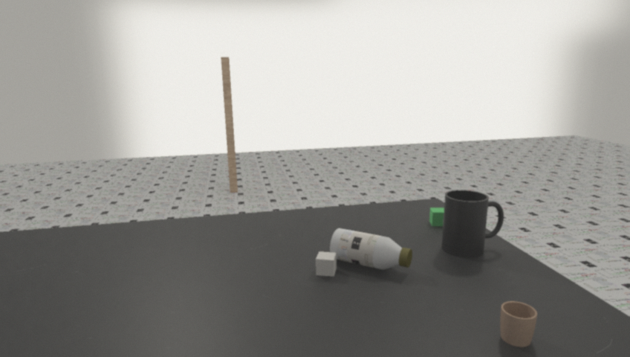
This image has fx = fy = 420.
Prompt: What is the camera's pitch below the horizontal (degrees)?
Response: approximately 14 deg

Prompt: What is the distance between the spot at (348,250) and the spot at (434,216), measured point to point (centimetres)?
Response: approximately 26.8 cm

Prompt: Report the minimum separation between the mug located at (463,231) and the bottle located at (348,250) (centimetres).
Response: approximately 9.8 cm

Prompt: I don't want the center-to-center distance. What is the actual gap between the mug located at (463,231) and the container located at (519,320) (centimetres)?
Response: approximately 20.7 cm

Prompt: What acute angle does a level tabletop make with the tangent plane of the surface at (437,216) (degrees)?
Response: approximately 89 deg

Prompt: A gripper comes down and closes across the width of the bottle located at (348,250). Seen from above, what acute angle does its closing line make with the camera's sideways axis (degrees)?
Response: approximately 60 deg

